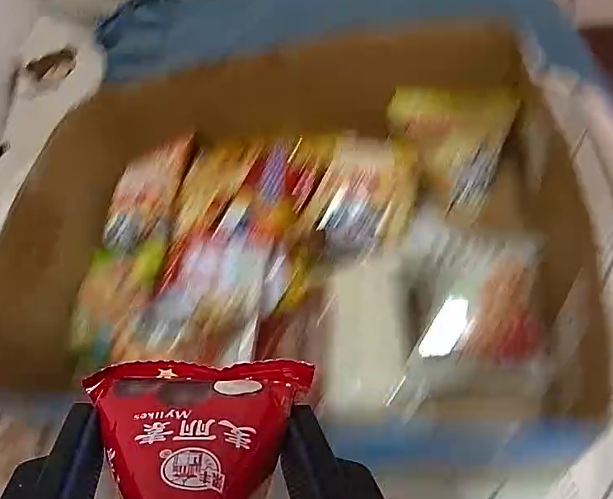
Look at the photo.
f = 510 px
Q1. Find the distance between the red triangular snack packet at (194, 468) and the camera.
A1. around 97 mm

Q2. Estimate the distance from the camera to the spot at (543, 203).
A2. around 259 mm

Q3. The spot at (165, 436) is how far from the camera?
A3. around 102 mm

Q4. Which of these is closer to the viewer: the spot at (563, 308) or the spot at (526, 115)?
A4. the spot at (563, 308)

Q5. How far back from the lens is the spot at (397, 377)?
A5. around 257 mm

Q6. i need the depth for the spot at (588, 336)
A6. around 180 mm

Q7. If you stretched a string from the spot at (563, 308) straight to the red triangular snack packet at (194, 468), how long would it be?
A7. around 193 mm

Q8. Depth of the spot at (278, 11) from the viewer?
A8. around 1142 mm

